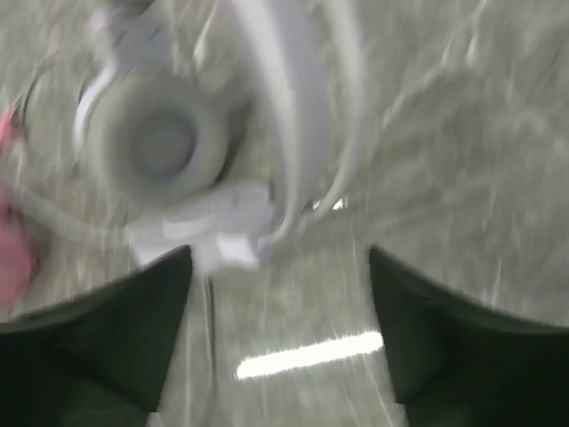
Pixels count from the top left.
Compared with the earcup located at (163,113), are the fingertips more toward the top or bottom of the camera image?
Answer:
The fingertips are closer to the bottom edge than the earcup located at (163,113).
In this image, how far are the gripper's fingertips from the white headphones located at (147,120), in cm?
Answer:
About 15.3 cm.
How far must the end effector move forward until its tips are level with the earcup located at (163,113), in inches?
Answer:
It's 5.0 in.
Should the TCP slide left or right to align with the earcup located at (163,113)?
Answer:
My answer: left.
